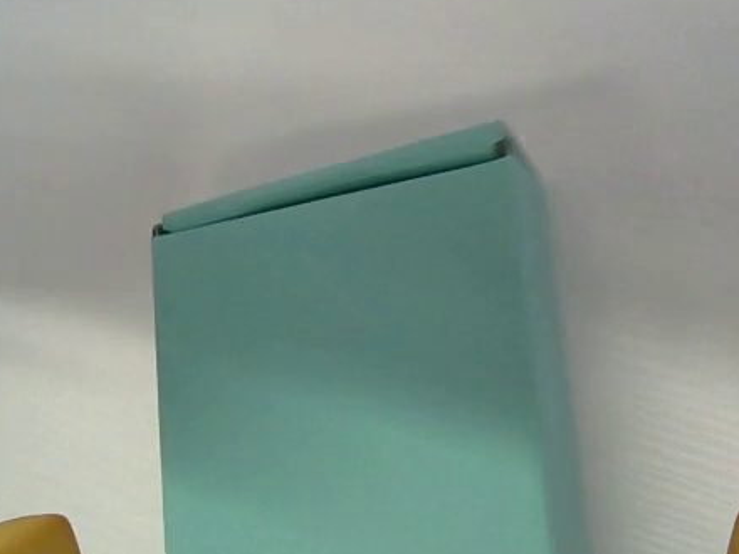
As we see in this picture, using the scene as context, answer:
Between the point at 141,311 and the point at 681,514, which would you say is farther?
the point at 141,311

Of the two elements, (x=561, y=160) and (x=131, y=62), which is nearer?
(x=561, y=160)

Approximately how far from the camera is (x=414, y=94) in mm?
202

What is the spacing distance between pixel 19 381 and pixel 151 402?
6.9 centimetres

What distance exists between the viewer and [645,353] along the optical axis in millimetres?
164

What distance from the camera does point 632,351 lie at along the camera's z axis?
0.165 m

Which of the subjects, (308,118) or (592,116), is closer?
(592,116)

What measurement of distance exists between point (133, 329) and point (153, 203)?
0.151 ft

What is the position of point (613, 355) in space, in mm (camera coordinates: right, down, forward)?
(63, 20, 167)

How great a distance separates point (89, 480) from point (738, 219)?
0.226 m

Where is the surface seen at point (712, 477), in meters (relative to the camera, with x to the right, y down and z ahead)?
(0.083, 0.048, 0.153)

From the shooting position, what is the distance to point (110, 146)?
0.837ft

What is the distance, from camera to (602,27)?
0.588 feet

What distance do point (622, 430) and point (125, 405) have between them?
0.168 metres

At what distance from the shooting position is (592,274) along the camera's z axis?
0.172m

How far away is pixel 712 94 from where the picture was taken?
16.4cm

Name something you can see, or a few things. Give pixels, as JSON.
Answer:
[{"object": "box", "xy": [358, 433]}]

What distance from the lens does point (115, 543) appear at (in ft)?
0.754
